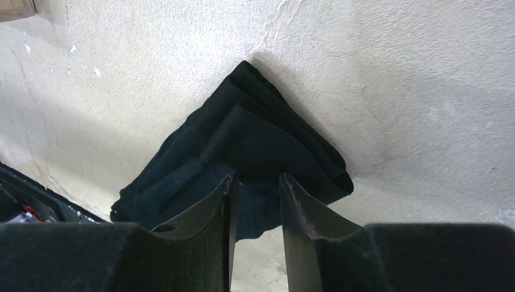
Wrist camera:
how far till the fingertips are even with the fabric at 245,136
16 mm
